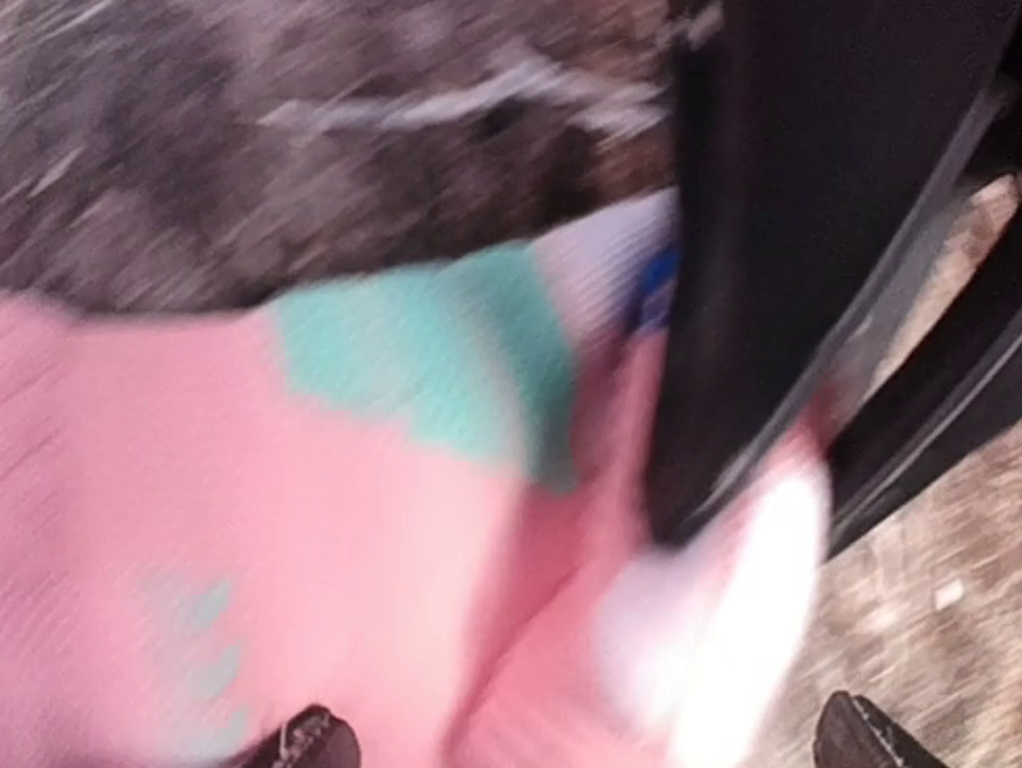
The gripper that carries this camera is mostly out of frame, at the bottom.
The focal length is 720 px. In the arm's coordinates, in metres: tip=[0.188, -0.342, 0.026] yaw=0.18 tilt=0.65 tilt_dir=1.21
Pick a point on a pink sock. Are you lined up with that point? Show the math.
Pink sock: pixel (351, 497)
Where the gripper would land, going straight down: (586, 743)
Error right in the picture: about -0.030 m
Error up in the picture: about 0.036 m
Picture right, in the arm's axes = (cos(yaw), sin(yaw)) = (cos(0.18), sin(0.18)) = (0.984, 0.179)
Picture up, in the arm's axes = (-sin(yaw), cos(yaw)) = (-0.179, 0.984)
Move = error right * picture right + error up * picture up = -0.030 * (0.984, 0.179) + 0.036 * (-0.179, 0.984) = (-0.036, 0.030) m
Goal = tip + move = (0.188, -0.342) + (-0.036, 0.030) = (0.152, -0.312) m
Length of the move = sqrt((-0.036)^2 + 0.030^2) = 0.047 m
Lined up (within 0.02 m)? 0.047 >= 0.02, so no
